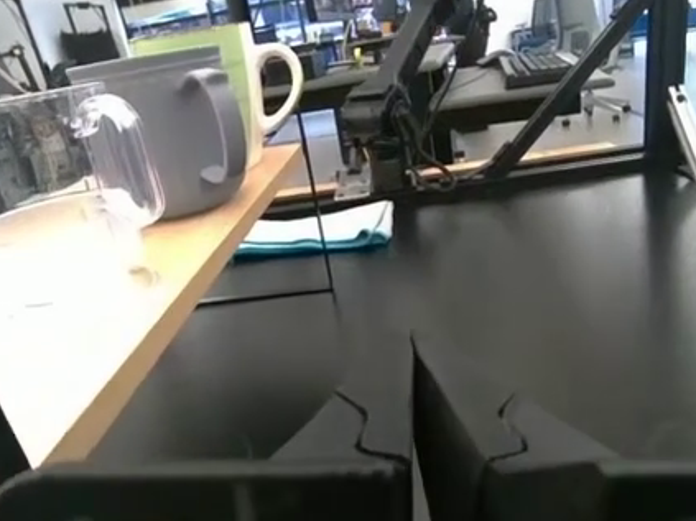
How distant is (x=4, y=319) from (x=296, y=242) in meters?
0.452

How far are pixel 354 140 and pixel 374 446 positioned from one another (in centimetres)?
69.7

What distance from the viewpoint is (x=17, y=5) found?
15.201 ft

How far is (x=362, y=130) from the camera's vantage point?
70.8 centimetres

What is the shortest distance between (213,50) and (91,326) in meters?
0.179

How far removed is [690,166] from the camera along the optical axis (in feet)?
2.171

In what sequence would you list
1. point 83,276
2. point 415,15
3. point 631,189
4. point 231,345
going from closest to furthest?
point 83,276
point 231,345
point 631,189
point 415,15

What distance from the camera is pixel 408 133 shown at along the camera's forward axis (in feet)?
2.440

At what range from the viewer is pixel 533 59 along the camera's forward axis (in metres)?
1.261

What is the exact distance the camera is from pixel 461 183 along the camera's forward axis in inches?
30.43

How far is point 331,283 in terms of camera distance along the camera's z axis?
1.844 feet

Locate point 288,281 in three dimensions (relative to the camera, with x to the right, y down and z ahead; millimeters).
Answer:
(-65, 24, 593)

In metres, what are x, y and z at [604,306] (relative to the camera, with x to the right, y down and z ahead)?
(0.212, 0.038, 0.433)

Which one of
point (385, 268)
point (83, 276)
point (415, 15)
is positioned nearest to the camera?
point (83, 276)

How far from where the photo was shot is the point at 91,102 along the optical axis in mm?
189

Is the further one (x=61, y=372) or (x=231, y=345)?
(x=231, y=345)

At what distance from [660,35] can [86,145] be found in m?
0.715

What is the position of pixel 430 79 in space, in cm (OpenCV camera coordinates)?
(18.7, -41.0, 120.3)

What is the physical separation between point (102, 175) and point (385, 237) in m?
0.472

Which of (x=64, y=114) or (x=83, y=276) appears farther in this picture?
(x=83, y=276)

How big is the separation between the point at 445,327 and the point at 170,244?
24.7 cm

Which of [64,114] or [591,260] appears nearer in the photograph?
[64,114]

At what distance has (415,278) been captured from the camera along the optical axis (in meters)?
0.544
